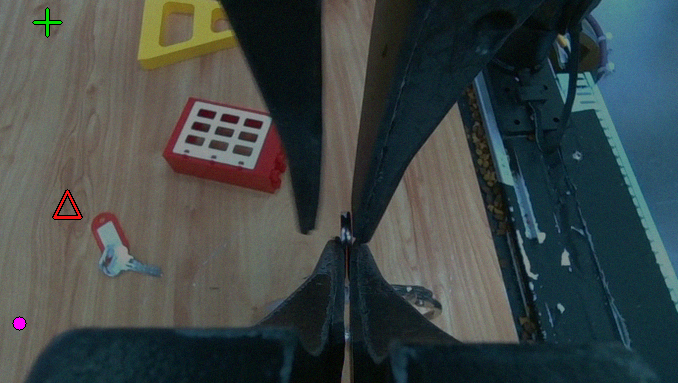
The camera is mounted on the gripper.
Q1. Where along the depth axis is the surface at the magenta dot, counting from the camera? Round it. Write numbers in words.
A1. thirty-four centimetres

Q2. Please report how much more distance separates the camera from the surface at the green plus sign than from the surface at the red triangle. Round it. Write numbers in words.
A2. nine centimetres

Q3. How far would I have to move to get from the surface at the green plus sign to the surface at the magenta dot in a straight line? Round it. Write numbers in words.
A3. thirty-three centimetres

